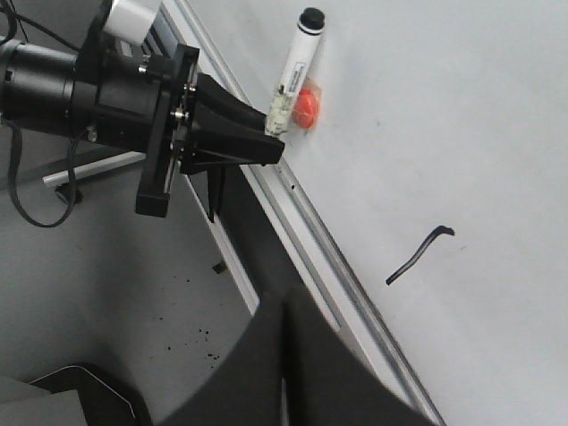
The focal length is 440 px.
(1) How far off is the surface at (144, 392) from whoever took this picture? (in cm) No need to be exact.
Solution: About 103 centimetres from the camera.
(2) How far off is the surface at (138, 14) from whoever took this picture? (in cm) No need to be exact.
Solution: About 23 centimetres from the camera.
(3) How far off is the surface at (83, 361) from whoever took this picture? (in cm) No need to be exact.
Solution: About 104 centimetres from the camera.
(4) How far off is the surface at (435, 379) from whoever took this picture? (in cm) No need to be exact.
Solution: About 28 centimetres from the camera.
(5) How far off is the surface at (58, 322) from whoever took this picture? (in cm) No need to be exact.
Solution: About 108 centimetres from the camera.
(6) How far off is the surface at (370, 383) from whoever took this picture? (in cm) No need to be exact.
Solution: About 7 centimetres from the camera.
